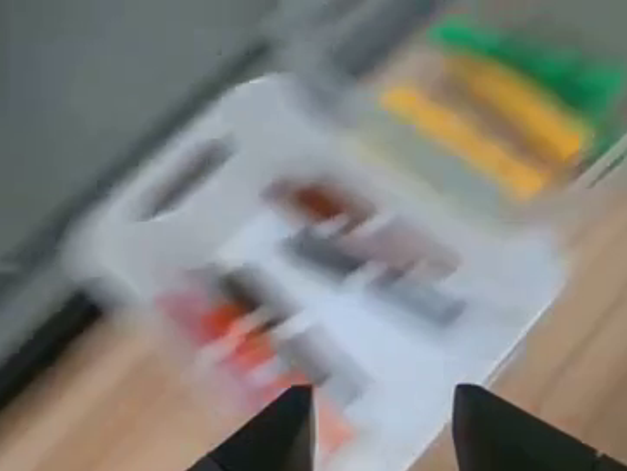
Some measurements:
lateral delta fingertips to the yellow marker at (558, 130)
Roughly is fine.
0.12 meters to the right.
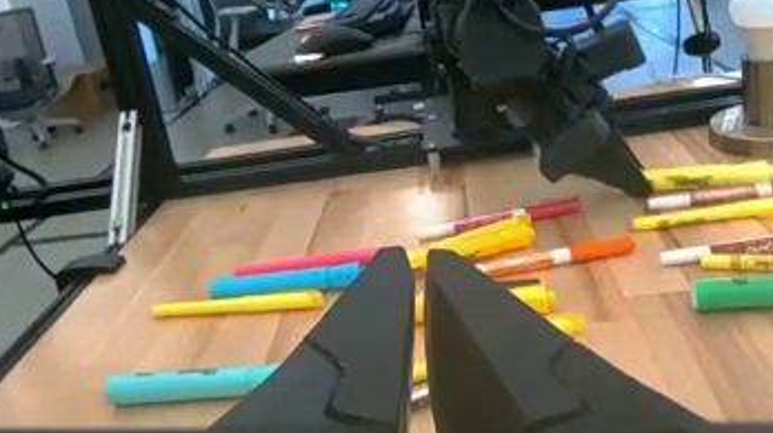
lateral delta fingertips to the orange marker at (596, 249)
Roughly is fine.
0.16 meters to the right.
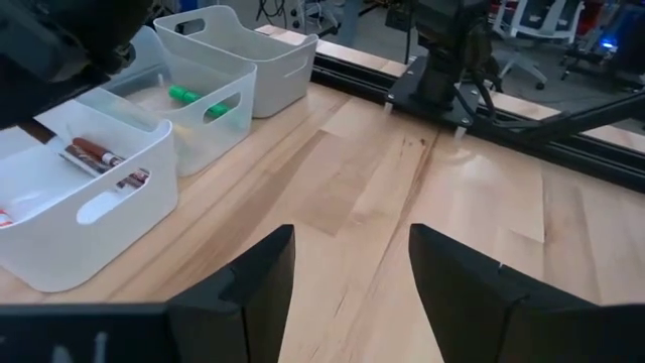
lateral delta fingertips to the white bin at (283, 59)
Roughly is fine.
0.06 meters to the left.
